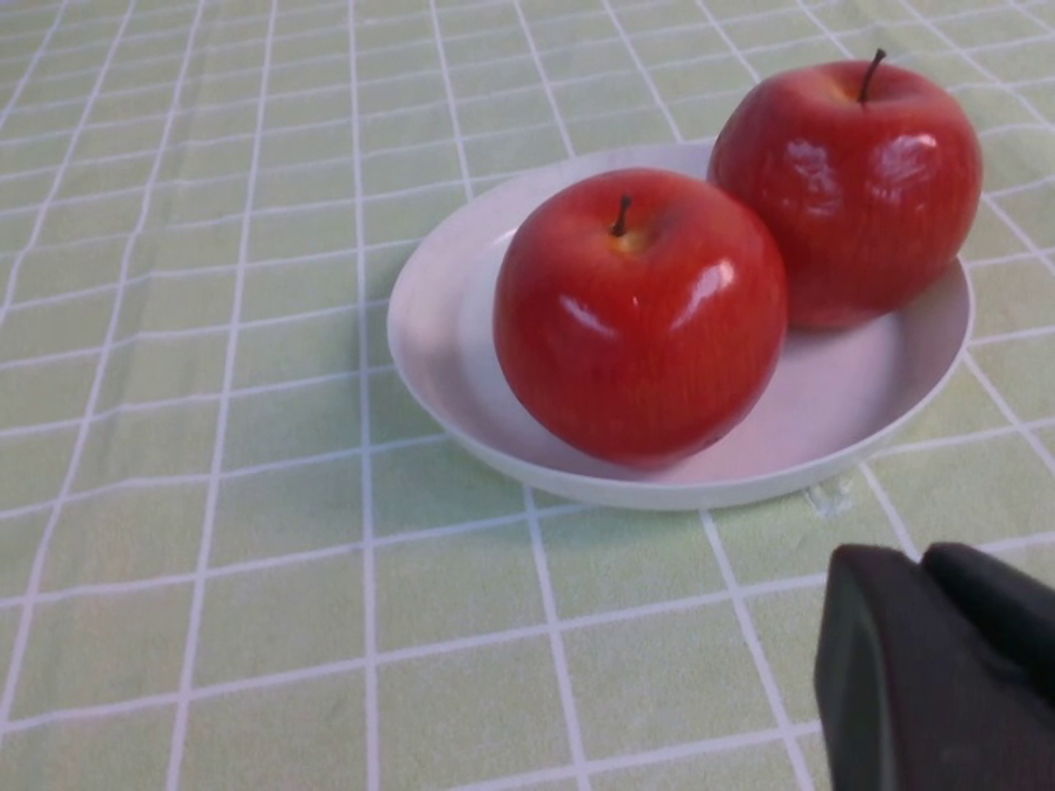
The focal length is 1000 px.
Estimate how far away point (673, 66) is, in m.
0.499
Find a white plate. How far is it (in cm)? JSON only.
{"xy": [844, 391], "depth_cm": 31.0}
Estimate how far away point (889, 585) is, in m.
0.098
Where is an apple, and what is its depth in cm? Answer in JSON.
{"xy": [638, 328], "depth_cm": 24.4}
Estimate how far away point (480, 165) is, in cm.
44.8
